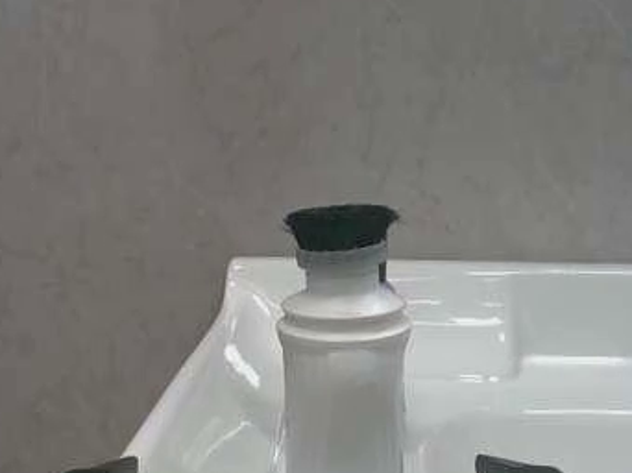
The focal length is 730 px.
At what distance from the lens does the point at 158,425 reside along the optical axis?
1.025ft

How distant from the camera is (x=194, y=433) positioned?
1.077 feet

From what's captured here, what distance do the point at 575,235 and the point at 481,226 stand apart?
71 mm

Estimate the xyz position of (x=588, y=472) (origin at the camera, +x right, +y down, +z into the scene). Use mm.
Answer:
(170, 148, 454)

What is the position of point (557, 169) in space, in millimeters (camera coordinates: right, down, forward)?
(180, -49, 564)

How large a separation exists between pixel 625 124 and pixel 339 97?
0.693ft

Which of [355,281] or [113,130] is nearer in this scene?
[355,281]

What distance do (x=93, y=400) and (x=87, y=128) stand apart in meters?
0.23

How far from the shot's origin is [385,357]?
0.684ft

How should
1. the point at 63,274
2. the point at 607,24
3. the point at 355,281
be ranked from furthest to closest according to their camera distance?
the point at 63,274 > the point at 607,24 > the point at 355,281

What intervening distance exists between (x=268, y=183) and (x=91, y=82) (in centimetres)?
15.9

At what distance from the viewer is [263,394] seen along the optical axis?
41.9 centimetres

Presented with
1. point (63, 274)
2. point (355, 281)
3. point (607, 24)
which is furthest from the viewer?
point (63, 274)

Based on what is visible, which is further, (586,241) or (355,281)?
(586,241)

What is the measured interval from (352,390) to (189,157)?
398mm

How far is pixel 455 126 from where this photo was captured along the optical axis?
0.56 meters

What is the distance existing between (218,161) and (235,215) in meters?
0.04

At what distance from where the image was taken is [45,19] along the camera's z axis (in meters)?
0.56

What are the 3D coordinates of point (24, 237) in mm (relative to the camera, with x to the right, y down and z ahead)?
(-241, 1, 591)

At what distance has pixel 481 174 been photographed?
0.57 m

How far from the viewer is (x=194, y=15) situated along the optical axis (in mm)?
559

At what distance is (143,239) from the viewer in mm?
587
